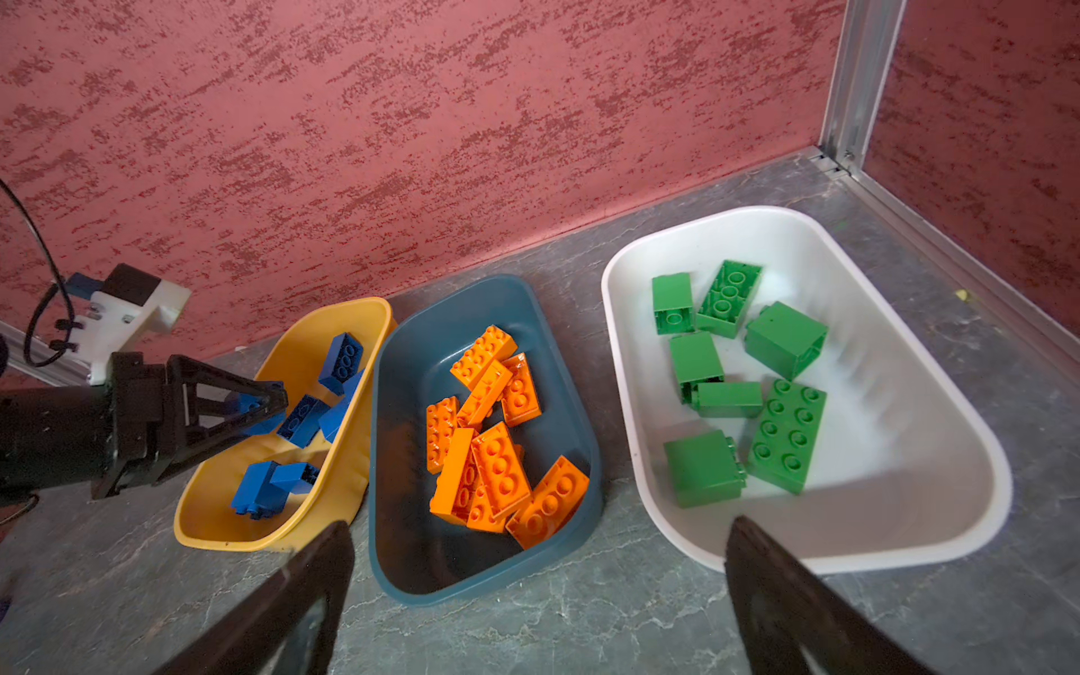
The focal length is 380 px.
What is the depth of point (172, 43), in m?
0.350
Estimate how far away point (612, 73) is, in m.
0.393
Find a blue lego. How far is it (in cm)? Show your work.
Position in the image: (346, 350)
Edge pixels: (331, 391), (352, 337)
Size in the image = sqrt((352 - 331)^2 + (391 - 337)^2) = 58 px
Physical size: about 6.9 cm
Depth = focal length * physical size / size in the image = 380 * 6.9 / 58 = 45.2 cm
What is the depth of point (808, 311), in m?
0.304
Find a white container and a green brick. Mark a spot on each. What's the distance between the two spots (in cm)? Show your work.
White container: pixel (905, 498), depth: about 21.8 cm
Green brick: pixel (706, 469), depth: about 23.7 cm
Difference across the image: about 10.6 cm
Depth difference = 23.7 - 21.8 = 1.9 cm
Distance = sqrt(difference across the image^2 + depth difference^2) = sqrt(10.6^2 + 1.9^2) = 10.8 cm
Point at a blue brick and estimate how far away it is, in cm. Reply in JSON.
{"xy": [294, 476], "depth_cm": 35.2}
